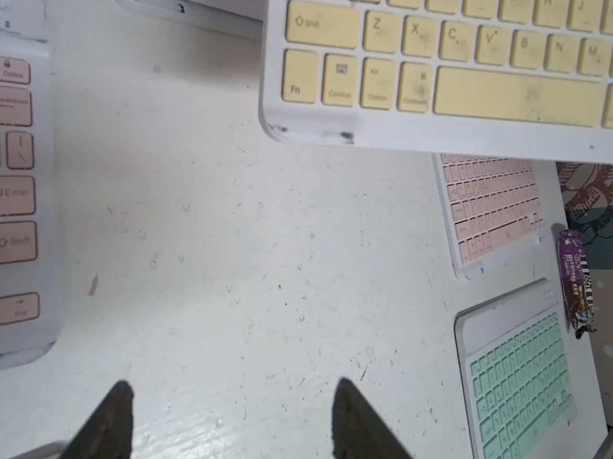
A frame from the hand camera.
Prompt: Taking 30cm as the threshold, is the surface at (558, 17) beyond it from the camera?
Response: no

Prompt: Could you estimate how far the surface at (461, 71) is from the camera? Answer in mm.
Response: About 158mm.

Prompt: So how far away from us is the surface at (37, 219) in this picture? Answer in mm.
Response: It's 123mm away.

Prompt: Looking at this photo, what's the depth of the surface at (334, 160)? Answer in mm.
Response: It's roughly 264mm from the lens.

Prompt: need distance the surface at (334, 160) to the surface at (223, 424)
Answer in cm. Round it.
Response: About 17cm.

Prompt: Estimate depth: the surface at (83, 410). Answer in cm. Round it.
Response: About 14cm.

